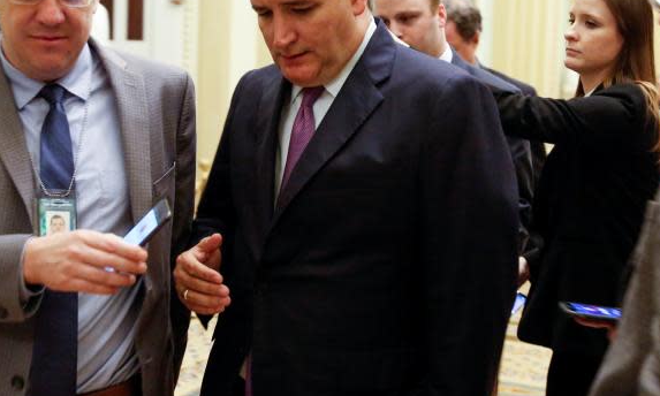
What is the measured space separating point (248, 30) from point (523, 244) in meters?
5.11

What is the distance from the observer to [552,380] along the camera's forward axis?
106 inches

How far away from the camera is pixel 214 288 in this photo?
6.47 ft

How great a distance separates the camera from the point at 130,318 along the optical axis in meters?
2.08

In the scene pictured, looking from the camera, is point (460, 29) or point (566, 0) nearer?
point (460, 29)

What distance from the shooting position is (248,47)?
8.05 m

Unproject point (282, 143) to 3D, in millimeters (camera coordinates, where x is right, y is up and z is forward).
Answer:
(-100, 115, 2154)

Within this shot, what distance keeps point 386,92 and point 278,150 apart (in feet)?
0.90

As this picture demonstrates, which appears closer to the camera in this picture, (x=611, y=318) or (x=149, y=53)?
(x=611, y=318)

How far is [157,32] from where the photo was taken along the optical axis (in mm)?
7638

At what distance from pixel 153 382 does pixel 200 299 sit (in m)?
0.22

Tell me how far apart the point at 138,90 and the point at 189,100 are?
0.57ft

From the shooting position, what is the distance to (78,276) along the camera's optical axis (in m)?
1.72

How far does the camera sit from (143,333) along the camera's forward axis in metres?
2.05

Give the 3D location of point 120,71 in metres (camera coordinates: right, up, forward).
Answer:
(-0.43, 0.26, 2.10)

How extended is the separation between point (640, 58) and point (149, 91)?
143 centimetres

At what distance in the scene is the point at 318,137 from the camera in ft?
6.59

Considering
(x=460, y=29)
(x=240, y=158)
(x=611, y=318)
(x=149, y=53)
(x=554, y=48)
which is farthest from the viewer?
(x=554, y=48)

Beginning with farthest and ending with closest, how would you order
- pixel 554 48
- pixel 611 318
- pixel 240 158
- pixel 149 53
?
pixel 554 48, pixel 149 53, pixel 240 158, pixel 611 318

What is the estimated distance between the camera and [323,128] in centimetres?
201

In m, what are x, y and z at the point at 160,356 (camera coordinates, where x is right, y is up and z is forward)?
(-0.35, -0.33, 2.10)

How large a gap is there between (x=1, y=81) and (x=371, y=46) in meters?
0.74

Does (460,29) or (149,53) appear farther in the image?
(149,53)
